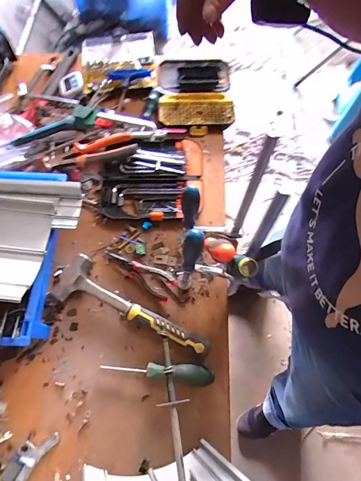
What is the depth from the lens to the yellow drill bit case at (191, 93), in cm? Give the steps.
Edge pixels: (158, 102), (232, 102)
True size across the view ~ 18.6 cm
Size in pixels = 232 - 158 = 74 px
Focal length ~ 310 px
Distance from the camera = focal length * true size / size in pixels = 310 * 18.6 / 74 = 77.9 cm
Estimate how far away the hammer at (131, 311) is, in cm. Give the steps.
Edge pixels: (53, 286), (208, 344)
True size across the view ~ 30.0 cm
Size in pixels = sqrt((208 - 53)**2 + (344 - 286)**2) = 165 px
Distance from the camera = focal length * true size / size in pixels = 310 * 30.0 / 165 = 56.4 cm
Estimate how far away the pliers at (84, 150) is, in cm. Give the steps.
Edge pixels: (46, 167), (137, 143)
True size across the view ~ 20.6 cm
Size in pixels = sqrt((137 - 46)**2 + (167 - 143)**2) = 94 px
Distance from the camera = focal length * true size / size in pixels = 310 * 20.6 / 94 = 67.9 cm
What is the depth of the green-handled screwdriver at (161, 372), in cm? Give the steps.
Edge pixels: (100, 365), (214, 378)
True size across the view ~ 19.5 cm
Size in pixels = sqrt((214 - 100)**2 + (378 - 365)**2) = 115 px
Distance from the camera = focal length * true size / size in pixels = 310 * 19.5 / 115 = 52.6 cm
